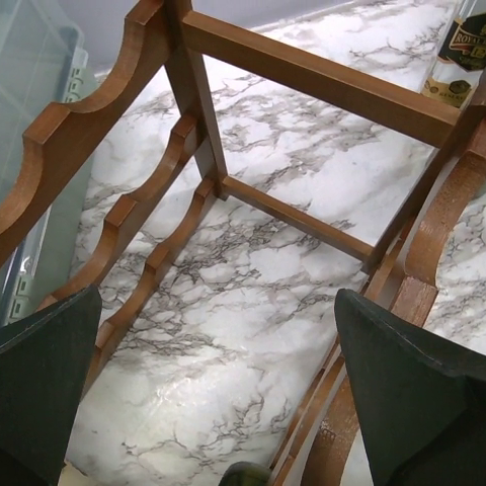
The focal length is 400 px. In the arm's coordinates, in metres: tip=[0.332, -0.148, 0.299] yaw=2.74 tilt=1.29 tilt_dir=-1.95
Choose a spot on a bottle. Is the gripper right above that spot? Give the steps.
Bottle: pixel (482, 24)
Spot straight below the gripper: (250, 376)
Offset right in the picture ≈ 0.223 m
Offset up in the picture ≈ 0.283 m
Picture right, in the arm's axes = (cos(yaw), sin(yaw)) = (cos(2.74), sin(2.74)) = (-0.920, 0.391)
Picture up, in the arm's axes = (-sin(yaw), cos(yaw)) = (-0.391, -0.920)
Move = offset right · picture right + offset up · picture up = 0.223 · (-0.920, 0.391) + 0.283 · (-0.391, -0.920) = (-0.316, -0.173) m
Target = tip + move = (0.332, -0.148) + (-0.316, -0.173) = (0.016, -0.321) m
Distance to move = √((-0.316)² + (-0.173)²) = 0.360 m
Lined up (within 0.02 m)? 0.360 ≥ 0.02, so no
